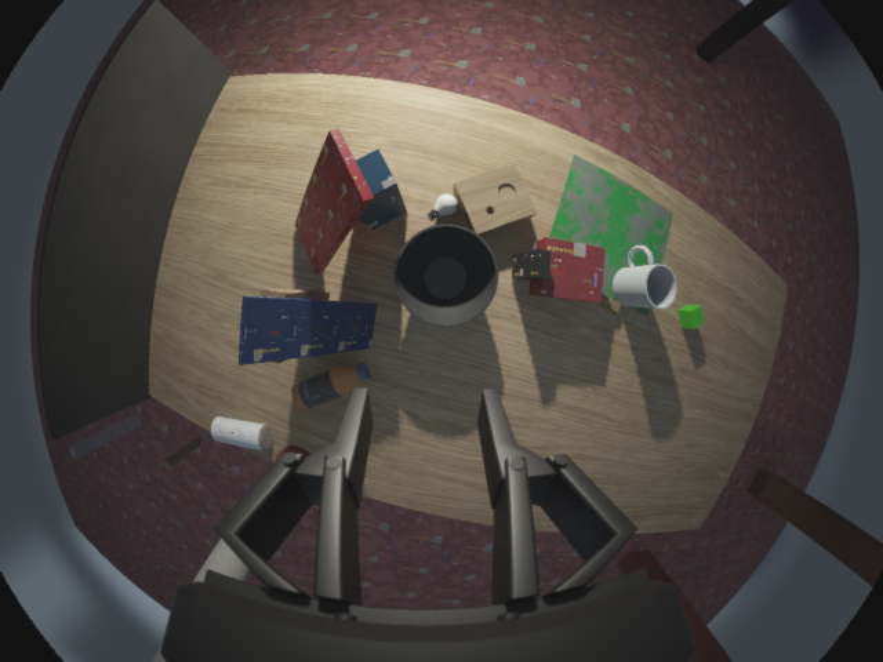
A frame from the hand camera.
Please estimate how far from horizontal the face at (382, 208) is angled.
roughly 90 deg
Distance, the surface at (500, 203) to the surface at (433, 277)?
roughly 16.5 cm
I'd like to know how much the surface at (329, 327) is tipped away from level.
roughly 64 deg
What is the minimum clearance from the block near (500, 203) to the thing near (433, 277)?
roughly 2.1 cm
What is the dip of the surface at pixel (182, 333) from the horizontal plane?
roughly 0 deg
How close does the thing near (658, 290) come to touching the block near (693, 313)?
roughly 11.2 cm
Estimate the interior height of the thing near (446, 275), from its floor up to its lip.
roughly 7.2 cm
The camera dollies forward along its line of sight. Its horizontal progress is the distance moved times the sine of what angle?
roughly 7 deg
